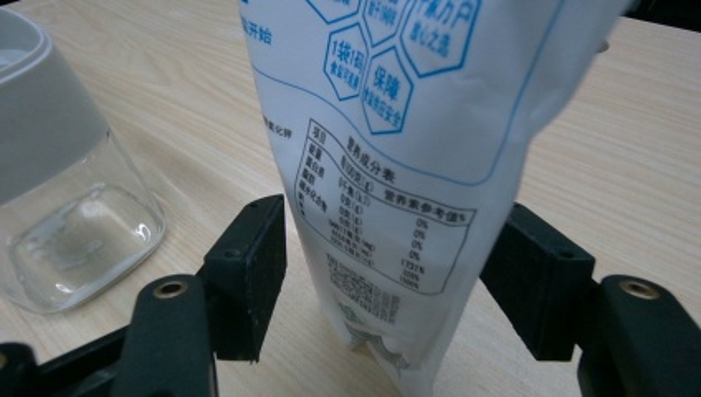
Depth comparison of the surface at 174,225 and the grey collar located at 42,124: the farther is the surface at 174,225.
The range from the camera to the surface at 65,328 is 0.161 meters.
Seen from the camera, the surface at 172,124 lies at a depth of 0.257 meters.
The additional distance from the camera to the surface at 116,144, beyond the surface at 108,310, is 0.074 meters.
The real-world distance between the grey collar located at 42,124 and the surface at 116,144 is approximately 0.133 meters.
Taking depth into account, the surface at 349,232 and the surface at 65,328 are 0.170 meters apart.
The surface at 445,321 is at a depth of 0.068 meters.
